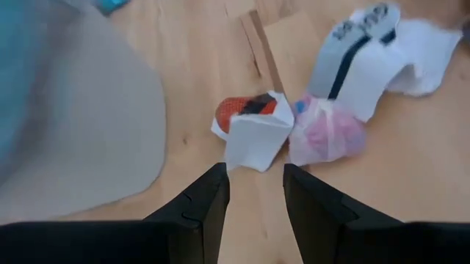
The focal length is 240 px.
Input: To list the pink wad ahead of the red-and-white wrapper when naming things across the image from one edge to the other, which edge, right or left, do you begin at?
Output: right
Input: Which side of the pink wad, right or left from the camera's view, is farther from the red-and-white wrapper for a hand to reach in?
Output: right
